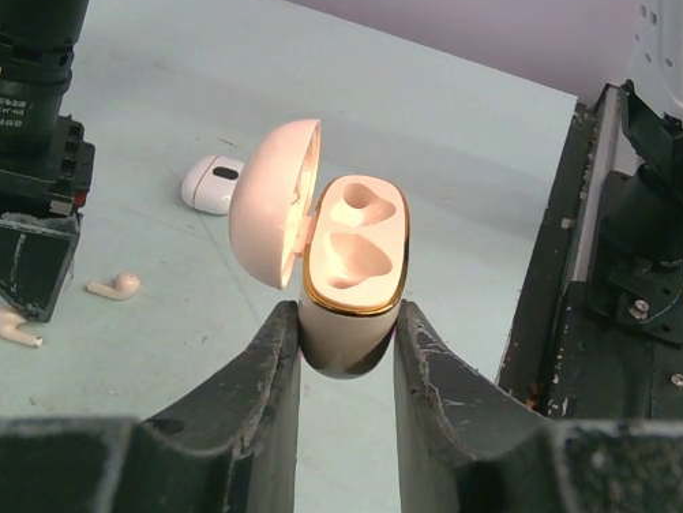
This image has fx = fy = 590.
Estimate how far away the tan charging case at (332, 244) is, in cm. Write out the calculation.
Physical size ≈ 4.8 cm
Opposite edges: (262, 143), (391, 329)
Apparent size = √((391 - 262)² + (329 - 143)²) = 226 px
Distance from the camera = focal length · physical size / apparent size = 590 · 4.8 / 226 = 12.5 cm
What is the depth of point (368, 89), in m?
0.612
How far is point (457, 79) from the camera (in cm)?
66.3
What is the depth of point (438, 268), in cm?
42.6
